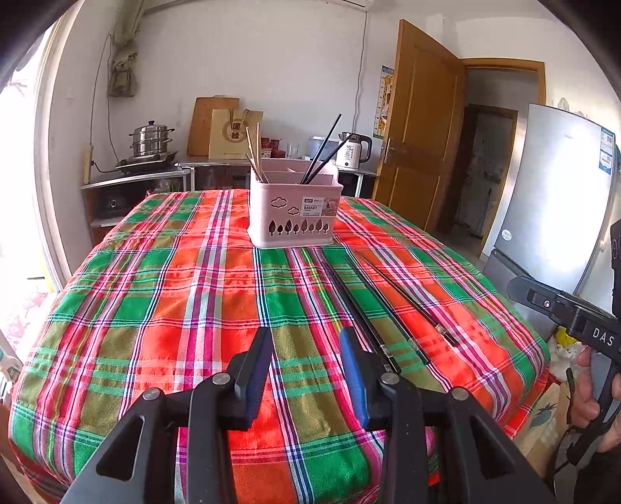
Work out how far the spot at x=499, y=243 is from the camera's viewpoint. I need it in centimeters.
Depth: 85.2 cm.
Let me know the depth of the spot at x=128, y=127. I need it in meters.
I'd estimate 1.104 m.
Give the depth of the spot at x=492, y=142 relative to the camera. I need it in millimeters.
It's about 2346 mm away.
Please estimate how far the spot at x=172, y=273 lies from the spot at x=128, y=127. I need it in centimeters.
About 171.4 cm apart.
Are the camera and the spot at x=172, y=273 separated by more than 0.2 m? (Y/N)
Y
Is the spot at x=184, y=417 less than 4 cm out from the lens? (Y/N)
N
